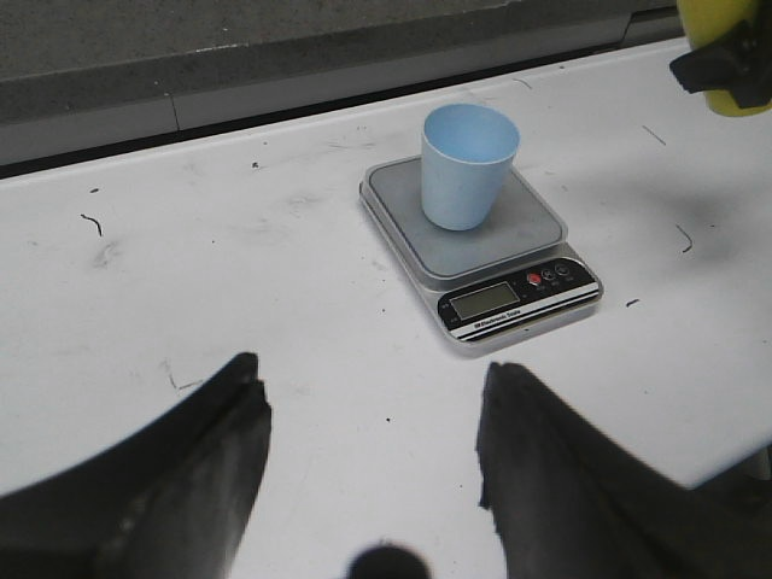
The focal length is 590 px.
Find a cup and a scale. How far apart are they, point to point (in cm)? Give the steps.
Cup: at (471, 144), depth ≈ 48.5 cm
Scale: at (502, 282), depth ≈ 48.2 cm
Offset in the image plane ≈ 11.6 cm
Depth offset = 48.5 - 48.2 = 0.3 cm
Distance = √(offset in the image plane² + depth offset²) = √(11.6² + 0.3²) = 11.6 cm
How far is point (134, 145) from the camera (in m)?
0.598
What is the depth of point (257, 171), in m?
0.587
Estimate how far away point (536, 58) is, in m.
0.758
